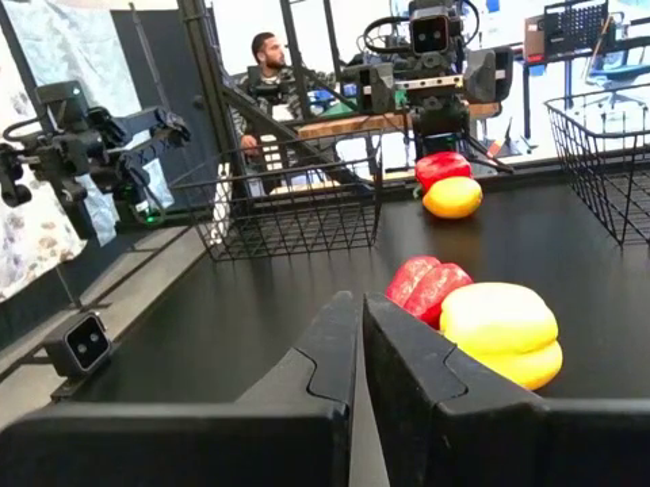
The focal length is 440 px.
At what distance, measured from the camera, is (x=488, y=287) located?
1.053 ft

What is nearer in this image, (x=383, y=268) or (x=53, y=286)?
(x=383, y=268)

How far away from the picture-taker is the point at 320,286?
1.617 feet

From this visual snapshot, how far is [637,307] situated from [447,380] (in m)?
0.384

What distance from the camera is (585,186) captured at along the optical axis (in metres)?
0.624

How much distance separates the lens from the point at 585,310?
37.1cm

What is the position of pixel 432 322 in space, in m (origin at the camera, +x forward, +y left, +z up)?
(0.348, -0.085, -0.063)

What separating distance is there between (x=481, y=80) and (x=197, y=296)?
420 millimetres

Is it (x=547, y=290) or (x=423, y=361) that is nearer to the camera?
(x=423, y=361)

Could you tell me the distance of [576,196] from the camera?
0.602 meters

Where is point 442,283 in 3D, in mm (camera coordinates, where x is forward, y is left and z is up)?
(354, -94, -32)

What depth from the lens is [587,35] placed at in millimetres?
3059

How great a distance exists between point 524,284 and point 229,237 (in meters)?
0.447

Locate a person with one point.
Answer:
(257, 57)

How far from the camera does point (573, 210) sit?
561 millimetres

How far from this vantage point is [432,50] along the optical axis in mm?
537

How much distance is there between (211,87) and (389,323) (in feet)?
2.479

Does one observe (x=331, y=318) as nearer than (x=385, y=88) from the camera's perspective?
Yes
